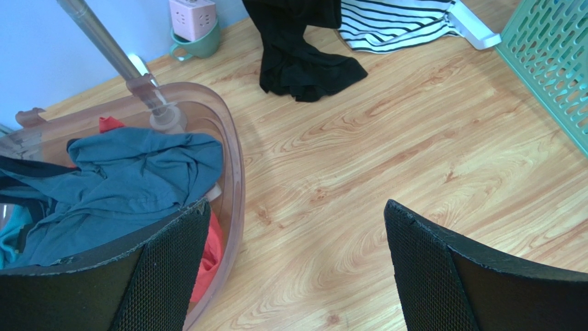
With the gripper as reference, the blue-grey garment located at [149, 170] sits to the left.
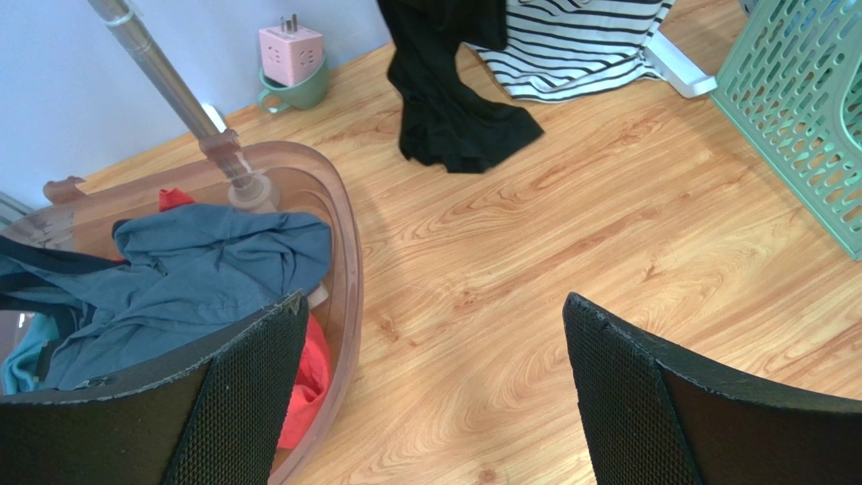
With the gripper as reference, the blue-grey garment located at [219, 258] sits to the left.
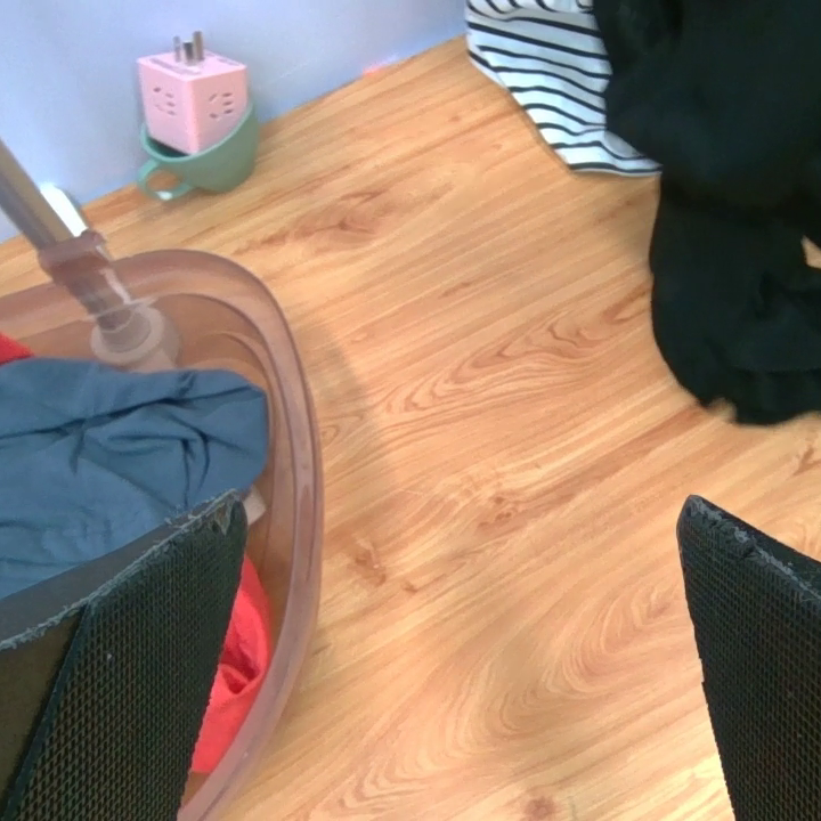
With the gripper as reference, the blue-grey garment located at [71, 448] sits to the left.
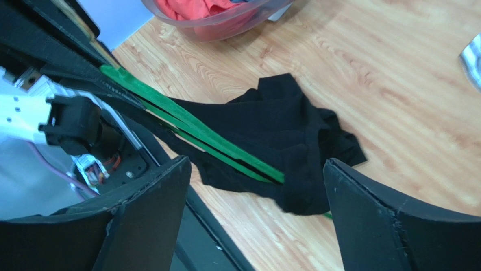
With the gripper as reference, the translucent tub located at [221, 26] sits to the left.
